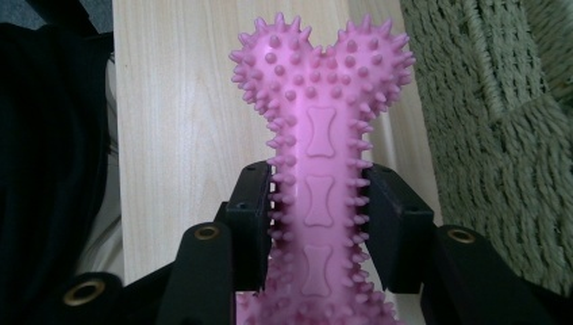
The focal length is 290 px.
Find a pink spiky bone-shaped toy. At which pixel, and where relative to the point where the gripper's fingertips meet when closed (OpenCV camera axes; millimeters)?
(322,136), offset (0, -13, -37)

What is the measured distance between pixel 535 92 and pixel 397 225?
0.107 meters

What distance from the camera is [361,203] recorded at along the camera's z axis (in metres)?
0.077

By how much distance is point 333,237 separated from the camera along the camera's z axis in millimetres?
73

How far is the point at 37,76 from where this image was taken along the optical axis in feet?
0.982

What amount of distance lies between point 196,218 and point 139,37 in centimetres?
15.8

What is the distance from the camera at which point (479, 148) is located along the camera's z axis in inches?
6.45

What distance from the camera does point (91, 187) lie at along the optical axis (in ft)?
0.950

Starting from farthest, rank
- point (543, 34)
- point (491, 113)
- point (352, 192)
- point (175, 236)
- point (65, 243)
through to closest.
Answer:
point (65, 243) > point (175, 236) > point (491, 113) > point (543, 34) > point (352, 192)

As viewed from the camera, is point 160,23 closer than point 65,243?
Yes

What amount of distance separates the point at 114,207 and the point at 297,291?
0.302 m

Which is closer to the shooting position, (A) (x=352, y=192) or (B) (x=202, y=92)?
(A) (x=352, y=192)

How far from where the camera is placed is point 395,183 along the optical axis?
0.254ft

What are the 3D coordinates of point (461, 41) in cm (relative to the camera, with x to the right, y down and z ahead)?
(10.4, -7.1, 17.2)

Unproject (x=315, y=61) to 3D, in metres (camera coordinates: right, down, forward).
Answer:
(0.008, -0.026, 0.077)

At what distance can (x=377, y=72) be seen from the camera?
7.7cm

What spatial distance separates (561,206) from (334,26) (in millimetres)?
191

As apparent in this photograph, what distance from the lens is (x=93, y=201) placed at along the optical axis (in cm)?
29.1
